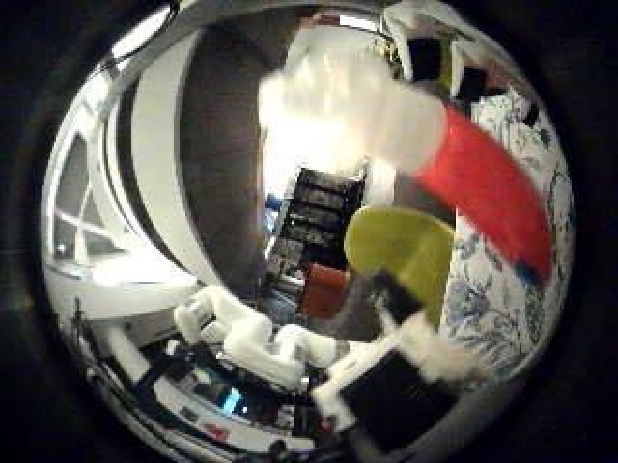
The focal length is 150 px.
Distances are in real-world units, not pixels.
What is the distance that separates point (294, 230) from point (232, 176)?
2109mm

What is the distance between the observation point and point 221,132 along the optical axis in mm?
1433

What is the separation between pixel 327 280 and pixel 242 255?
1.948m

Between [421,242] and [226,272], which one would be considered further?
[226,272]

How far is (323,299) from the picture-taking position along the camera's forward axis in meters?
2.738

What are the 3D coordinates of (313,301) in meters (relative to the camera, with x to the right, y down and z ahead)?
(0.143, 1.481, 2.764)

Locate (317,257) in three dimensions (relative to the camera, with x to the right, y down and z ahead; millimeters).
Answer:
(280, 749, 3706)

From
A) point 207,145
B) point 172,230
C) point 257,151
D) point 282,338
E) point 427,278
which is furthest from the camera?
point 257,151

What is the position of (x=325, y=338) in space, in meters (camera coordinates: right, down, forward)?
(0.053, 0.311, 0.351)

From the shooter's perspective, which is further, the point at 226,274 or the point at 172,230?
the point at 226,274

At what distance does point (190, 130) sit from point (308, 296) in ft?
10.231

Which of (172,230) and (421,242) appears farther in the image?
(172,230)

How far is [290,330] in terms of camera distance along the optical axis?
1.154 feet

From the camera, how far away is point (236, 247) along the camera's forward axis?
9.258 feet

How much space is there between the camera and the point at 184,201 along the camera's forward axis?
1.338 meters

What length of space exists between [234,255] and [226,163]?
1.851 meters

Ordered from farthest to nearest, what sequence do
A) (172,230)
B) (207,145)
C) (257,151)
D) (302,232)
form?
(302,232) → (257,151) → (172,230) → (207,145)

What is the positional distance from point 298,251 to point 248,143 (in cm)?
287.6

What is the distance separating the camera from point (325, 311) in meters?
2.809

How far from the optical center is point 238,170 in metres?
2.106

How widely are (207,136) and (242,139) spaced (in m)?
0.681

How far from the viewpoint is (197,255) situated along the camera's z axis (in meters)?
2.052

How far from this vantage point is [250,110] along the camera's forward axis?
67.09 inches
